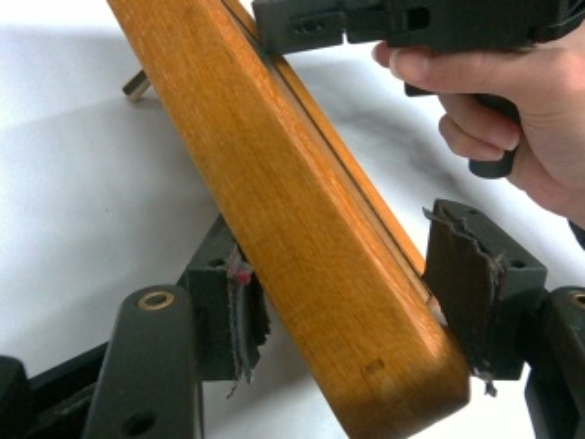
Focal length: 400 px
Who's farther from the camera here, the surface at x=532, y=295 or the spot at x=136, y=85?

the spot at x=136, y=85

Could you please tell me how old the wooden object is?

I'm sorry, but I can't tell its age from the photo.

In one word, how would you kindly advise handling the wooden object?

Gently

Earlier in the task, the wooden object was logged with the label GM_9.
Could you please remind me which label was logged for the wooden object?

The label was GM_9.

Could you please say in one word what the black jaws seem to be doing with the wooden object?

Gripping

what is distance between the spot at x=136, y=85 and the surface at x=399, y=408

roughly 16.4 centimeters

